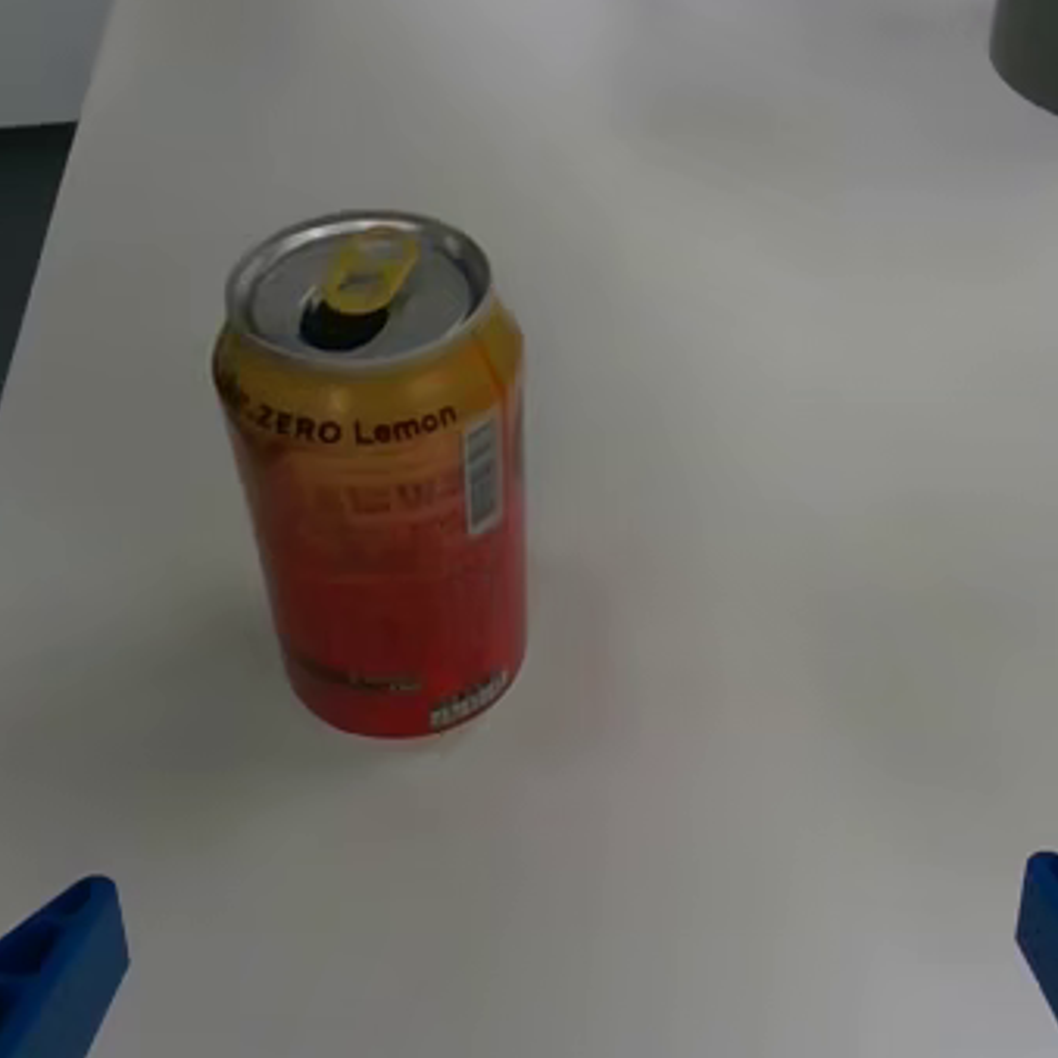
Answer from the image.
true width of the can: 60 millimeters
